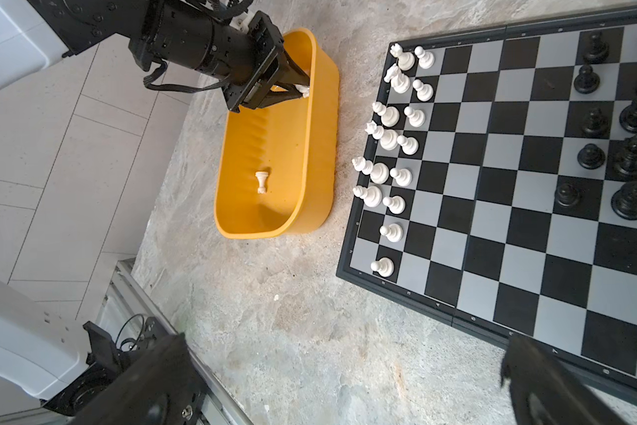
Q1. If this image were displayed normally, would the board at (509, 263) show up on the left or right half?
A1. Right.

Q2. Is the board at (509, 263)'s pixel x-coordinate greater than half the image width?
A2. Yes.

